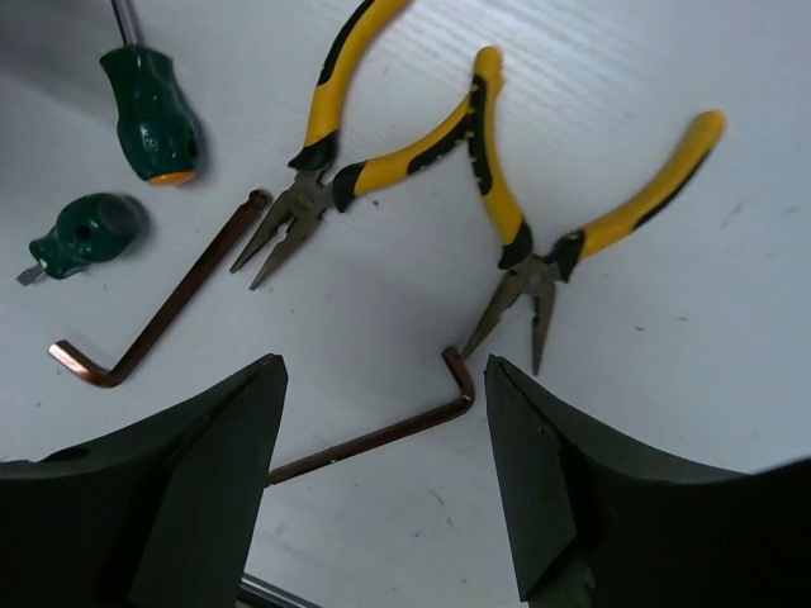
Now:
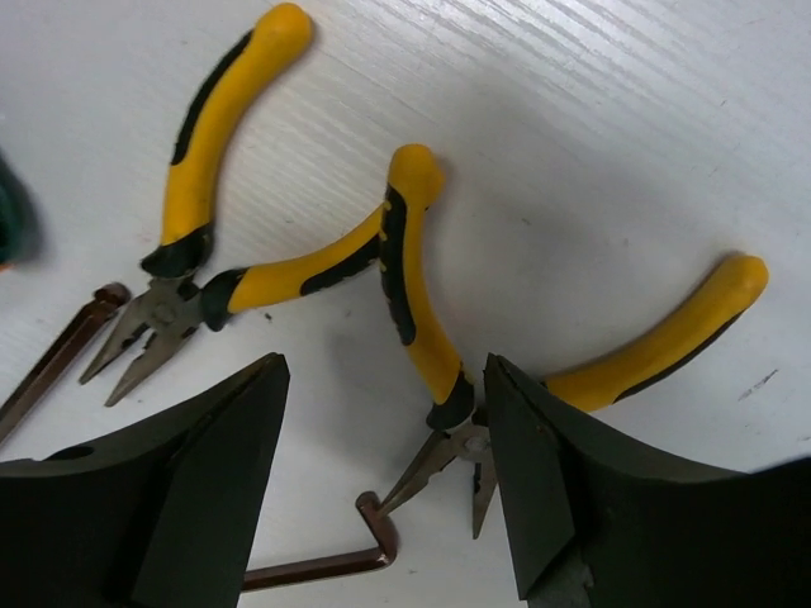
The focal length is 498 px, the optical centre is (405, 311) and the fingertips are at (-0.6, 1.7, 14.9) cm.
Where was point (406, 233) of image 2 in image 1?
[486, 107]
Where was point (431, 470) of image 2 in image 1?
[502, 307]
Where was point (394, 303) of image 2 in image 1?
[477, 161]
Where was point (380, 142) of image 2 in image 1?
[460, 58]
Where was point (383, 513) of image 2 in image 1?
[464, 359]
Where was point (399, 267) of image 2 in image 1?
[482, 133]
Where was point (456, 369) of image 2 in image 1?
[520, 214]
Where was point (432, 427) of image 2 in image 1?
[502, 269]
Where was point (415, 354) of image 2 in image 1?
[490, 200]
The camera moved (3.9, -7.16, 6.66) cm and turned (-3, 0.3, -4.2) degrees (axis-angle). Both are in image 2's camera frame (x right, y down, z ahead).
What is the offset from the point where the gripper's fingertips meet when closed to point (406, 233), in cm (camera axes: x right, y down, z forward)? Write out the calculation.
Match in image 1: (486, 107)
Lens distortion: small
Without the rotation = (486, 107) rotated by (3, -0.3, 4.2) degrees = (501, 83)
Disparity in y = 83 - 233 = -150 px
Pixels from centre = 83 - 311 = -228 px
Depth = (focal length * move down - pixels from centre * move ahead) / disparity = (498 * (-7.16) - (-228) * 6.66) / (-150) = (-3565.68 - (-1518.48)) / (-150) = -2047.2 / (-150) = 13.6 cm
Right of the camera = (x - centre x) * depth / focal length = (406 - 405) * 13.6 / 498 = 0.0 cm
Down from the camera = (y - centre y) * depth / focal length = (233 - 311) * 13.6 / 498 = -2.1 cm
From the fingertips = (right, down, depth) - fingertips = (0.0, -2.1, 13.6) - (-0.6, 1.7, 14.9) = (0.6, -3.8, -1.3) cm
Between the fingers? no
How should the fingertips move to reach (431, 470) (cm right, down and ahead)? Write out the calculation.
Match in image 1: (502, 307)
Lens distortion: small
Without the rotation = (502, 307) rotated by (3, -0.3, 4.2) degrees = (500, 288)
Disparity in y = 288 - 470 = -182 px
Pixels from centre = 288 - 311 = -23 px
Depth = (focal length * move down - pixels from centre * move ahead) / disparity = (498 * (-7.16) - (-23) * 6.66) / (-182) = (-3565.68 - (-153.18)) / (-182) = -3412.5 / (-182) = 18.8 cm
Right of the camera = (x - centre x) * depth / focal length = (431 - 405) * 18.8 / 498 = 1.0 cm
Down from the camera = (y - centre y) * depth / focal length = (470 - 311) * 18.8 / 498 = 6.0 cm
From the fingertips = (right, down, depth) - fingertips = (1.0, 6.0, 18.8) - (-0.6, 1.7, 14.9) = (1.6, 4.3, 3.9) cm
Between the fingers? no
